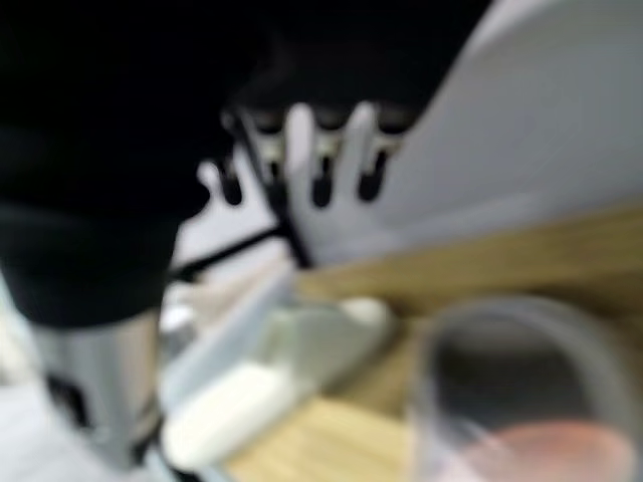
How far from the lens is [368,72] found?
0.216ft

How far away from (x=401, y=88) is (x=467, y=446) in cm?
17.4

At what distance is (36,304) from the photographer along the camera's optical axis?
0.246ft

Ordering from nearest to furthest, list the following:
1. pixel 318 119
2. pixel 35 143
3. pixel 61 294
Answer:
pixel 35 143 → pixel 61 294 → pixel 318 119

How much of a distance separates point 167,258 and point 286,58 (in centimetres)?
5.4

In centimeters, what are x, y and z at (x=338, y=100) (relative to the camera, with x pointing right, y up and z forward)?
(0.7, 3.6, 7.4)

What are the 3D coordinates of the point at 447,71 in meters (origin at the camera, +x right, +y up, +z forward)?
(0.030, 0.039, 0.067)

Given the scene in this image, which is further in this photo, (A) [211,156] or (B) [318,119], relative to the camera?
(B) [318,119]

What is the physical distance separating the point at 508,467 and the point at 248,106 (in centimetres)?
18.5

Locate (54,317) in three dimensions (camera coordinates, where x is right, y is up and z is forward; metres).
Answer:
(-0.064, -0.016, 0.080)

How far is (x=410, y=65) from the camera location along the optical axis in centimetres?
6.5

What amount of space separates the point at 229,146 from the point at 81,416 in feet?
0.444

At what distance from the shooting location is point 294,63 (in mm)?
63

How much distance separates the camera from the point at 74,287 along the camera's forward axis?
2.95 inches

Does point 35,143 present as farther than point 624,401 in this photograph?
No

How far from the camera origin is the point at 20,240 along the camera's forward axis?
0.064 meters

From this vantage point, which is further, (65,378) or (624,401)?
(624,401)

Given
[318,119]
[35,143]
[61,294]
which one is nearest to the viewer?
[35,143]

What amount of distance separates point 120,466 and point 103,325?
6.48 inches

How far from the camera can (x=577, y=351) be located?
0.565 feet

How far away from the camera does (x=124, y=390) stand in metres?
0.141

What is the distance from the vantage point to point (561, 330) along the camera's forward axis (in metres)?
0.182
